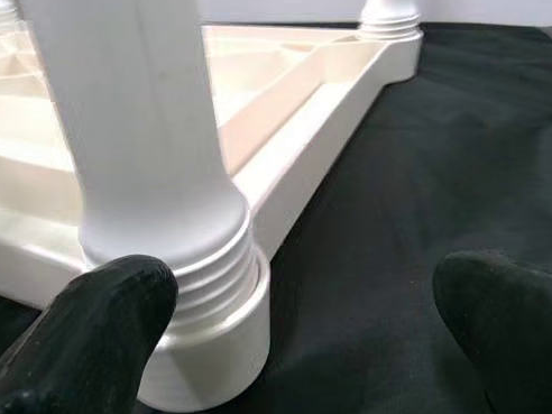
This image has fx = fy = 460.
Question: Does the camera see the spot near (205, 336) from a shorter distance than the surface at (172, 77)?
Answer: No.

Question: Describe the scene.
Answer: A white plastic structure with ribbed, rounded posts and a latticed frame sits on a black surface. Two dark gripper fingers reach in from the lower corners, with the left one close to the nearest post. A pale background shows along the top.

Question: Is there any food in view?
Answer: No, there is no food in view.

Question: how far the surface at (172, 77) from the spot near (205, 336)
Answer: 2.5 inches.

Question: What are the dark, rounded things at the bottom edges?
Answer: The gripper's fingers

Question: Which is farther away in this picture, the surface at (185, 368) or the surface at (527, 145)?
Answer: The surface at (527, 145).

